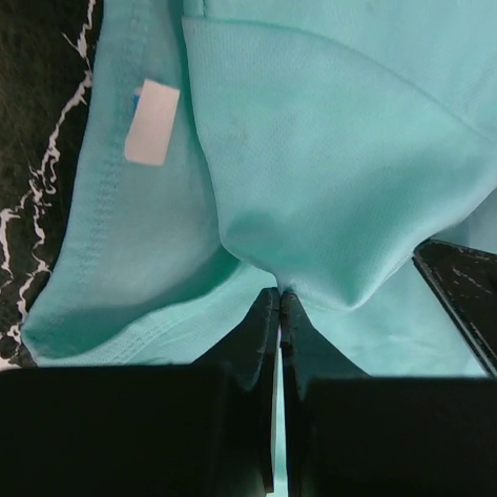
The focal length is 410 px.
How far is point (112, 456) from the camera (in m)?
0.030
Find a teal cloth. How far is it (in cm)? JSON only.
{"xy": [348, 203], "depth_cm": 17.2}
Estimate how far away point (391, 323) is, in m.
0.257
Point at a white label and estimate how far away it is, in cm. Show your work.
Position in the image: (152, 122)
Endpoints: (142, 163), (161, 84)
Size in pixels = √((161 − 142)² + (163 − 84)²) = 81 px
Actual size ≈ 2.7 cm
Depth = focal length × actual size ÷ size in pixels = 410 × 2.7 ÷ 81 = 13.7 cm
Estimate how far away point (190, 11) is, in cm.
12.5
